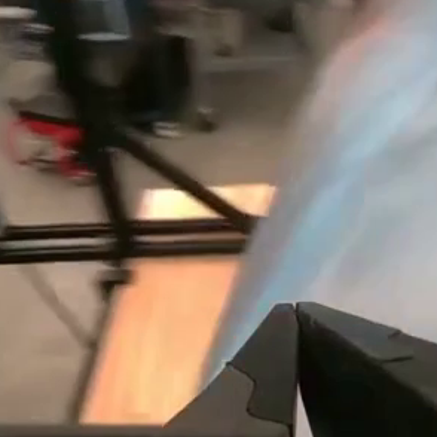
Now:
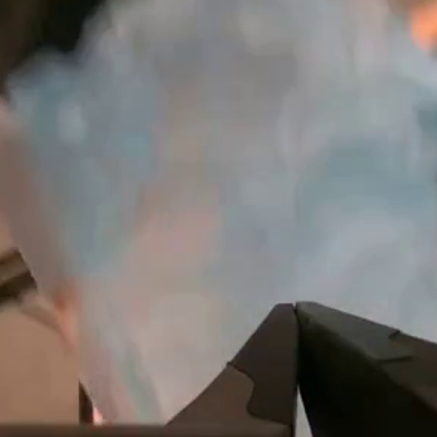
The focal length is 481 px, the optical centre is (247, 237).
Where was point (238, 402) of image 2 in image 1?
on the gripper
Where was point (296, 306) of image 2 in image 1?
on the gripper
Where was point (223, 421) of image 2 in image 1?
on the gripper
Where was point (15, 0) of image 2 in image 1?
moved
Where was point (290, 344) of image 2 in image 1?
on the gripper
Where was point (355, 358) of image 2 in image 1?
on the gripper
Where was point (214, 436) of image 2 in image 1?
on the gripper
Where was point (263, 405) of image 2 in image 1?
on the gripper
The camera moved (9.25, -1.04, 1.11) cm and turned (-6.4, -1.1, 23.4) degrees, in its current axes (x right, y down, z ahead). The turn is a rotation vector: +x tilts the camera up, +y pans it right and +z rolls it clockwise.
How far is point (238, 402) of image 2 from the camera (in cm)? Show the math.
In image 1: it moves with the camera, so can't triangulate
Depth by eye ~ 6.4 cm
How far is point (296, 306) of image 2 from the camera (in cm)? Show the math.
In image 1: it moves with the camera, so can't triangulate
Depth by eye ~ 10.2 cm
